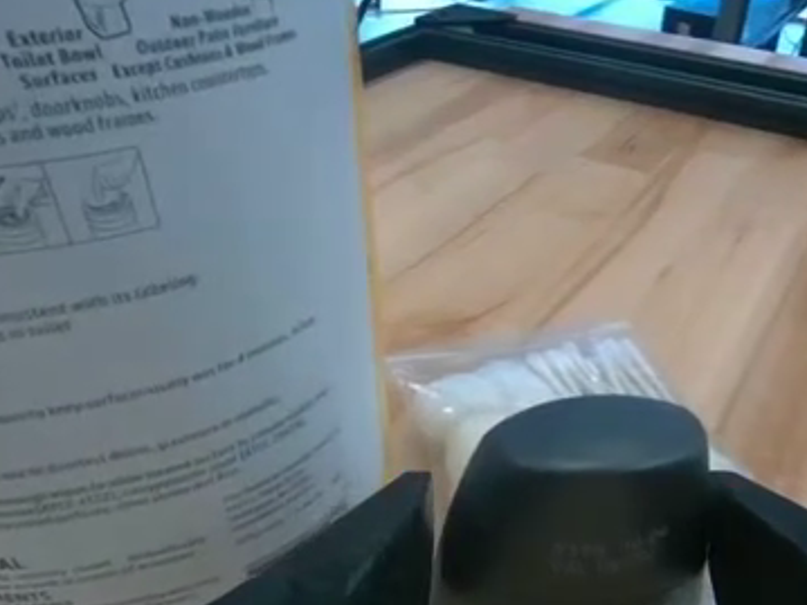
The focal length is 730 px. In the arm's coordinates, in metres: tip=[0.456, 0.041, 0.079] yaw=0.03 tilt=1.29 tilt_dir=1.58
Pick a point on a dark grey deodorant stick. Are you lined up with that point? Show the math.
Dark grey deodorant stick: at (572, 538)
Spot straight below the gripper: (582, 505)
Error right in the picture ≈ -0.003 m
Error up in the picture ≈ -0.016 m
Picture right, in the arm's axes = (cos(yaw), sin(yaw)) = (cos(0.03), sin(0.03)) = (1.000, 0.030)
Picture up, in the arm's axes = (-sin(yaw), cos(yaw)) = (-0.030, 1.000)
Move = error right * picture right + error up * picture up = -0.003 * (1.000, 0.030) + (-0.016) * (-0.030, 1.000) = (-0.003, -0.016) m
New position = tip + move = (0.456, 0.041) + (-0.003, -0.016) = (0.453, 0.025) m
Distance to move = sqrt((-0.003)^2 + (-0.016)^2) = 0.016 m
Lined up (within 0.02 m)? 0.016 < 0.02, so yes
